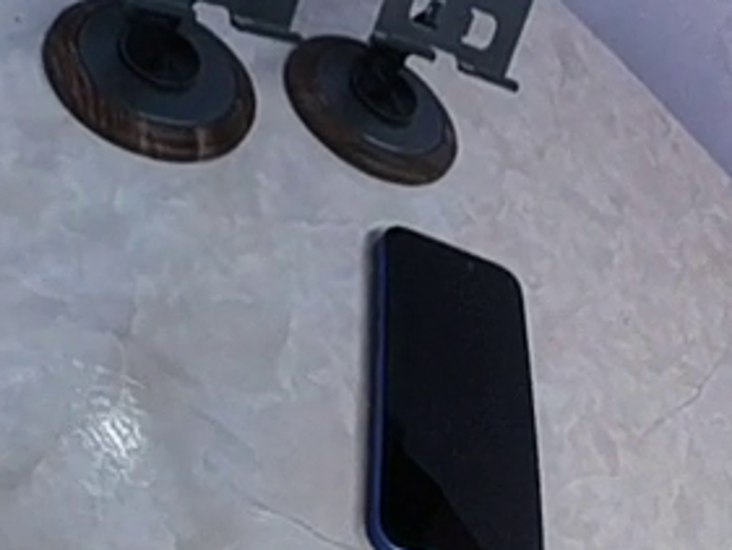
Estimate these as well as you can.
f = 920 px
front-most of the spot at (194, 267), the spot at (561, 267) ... The spot at (194, 267).
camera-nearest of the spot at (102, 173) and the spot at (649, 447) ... The spot at (102, 173).
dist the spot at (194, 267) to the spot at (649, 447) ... 22.6 centimetres.
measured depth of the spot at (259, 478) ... 28.9 centimetres.
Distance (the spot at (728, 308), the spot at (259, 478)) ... 34.8 centimetres.
